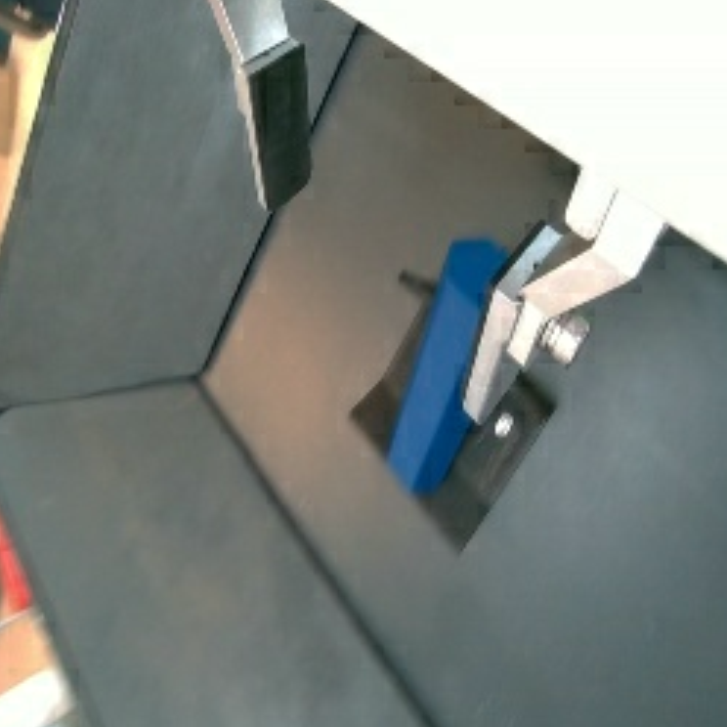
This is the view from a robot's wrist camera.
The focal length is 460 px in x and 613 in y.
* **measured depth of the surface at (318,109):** 43 cm.
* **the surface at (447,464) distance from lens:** 34 cm.
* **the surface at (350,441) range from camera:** 42 cm.
